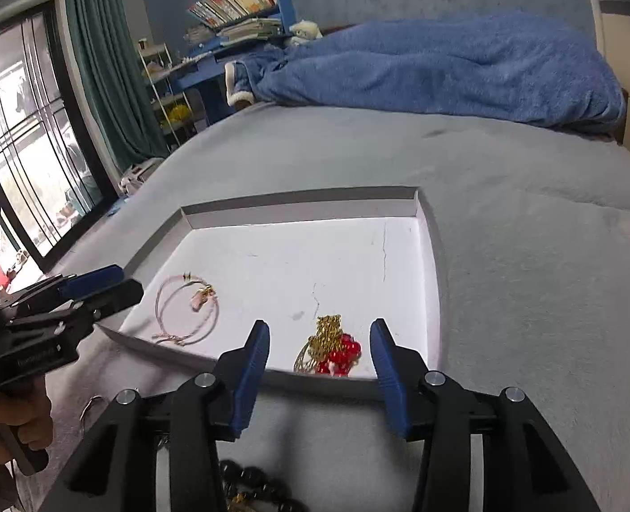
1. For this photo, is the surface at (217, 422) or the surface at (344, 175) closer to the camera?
the surface at (217, 422)
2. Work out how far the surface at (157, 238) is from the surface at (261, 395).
about 23.0cm
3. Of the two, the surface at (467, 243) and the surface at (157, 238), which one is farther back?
the surface at (157, 238)
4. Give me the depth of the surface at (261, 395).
about 16.2cm
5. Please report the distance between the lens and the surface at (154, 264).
about 28.3cm
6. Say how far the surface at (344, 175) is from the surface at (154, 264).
about 27.5cm
